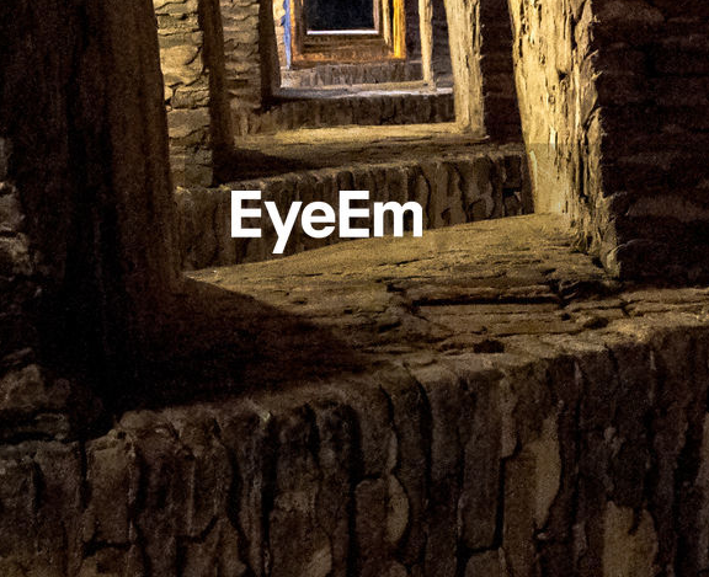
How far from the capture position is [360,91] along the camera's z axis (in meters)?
9.12

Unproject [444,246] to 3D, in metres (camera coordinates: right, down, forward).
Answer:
(0.29, -0.14, 3.32)

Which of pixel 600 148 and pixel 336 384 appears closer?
pixel 336 384

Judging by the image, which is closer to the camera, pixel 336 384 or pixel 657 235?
pixel 336 384

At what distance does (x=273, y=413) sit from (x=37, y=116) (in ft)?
2.08

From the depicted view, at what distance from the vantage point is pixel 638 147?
2.70m

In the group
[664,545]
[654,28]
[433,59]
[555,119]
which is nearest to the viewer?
[664,545]

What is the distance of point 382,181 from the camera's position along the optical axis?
17.3 ft

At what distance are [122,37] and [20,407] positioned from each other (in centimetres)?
93

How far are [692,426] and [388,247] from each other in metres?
1.44

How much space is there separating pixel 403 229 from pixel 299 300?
8.91 ft

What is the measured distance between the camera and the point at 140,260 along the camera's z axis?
2.39m

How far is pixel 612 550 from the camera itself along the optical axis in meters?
2.16

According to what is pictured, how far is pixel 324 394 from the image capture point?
75.5 inches

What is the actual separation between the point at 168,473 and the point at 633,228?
4.82 feet

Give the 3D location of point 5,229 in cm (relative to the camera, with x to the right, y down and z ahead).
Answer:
(-54, -9, 166)

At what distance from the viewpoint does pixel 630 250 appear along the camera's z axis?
2.72m

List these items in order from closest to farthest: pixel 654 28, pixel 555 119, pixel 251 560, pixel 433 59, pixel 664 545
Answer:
pixel 251 560 < pixel 664 545 < pixel 654 28 < pixel 555 119 < pixel 433 59

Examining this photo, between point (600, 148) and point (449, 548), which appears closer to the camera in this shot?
point (449, 548)

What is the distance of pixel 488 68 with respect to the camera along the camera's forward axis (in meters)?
6.13

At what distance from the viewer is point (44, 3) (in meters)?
1.82

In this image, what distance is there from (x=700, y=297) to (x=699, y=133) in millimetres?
478

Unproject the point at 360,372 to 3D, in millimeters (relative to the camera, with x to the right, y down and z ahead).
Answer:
(13, 158, 2041)
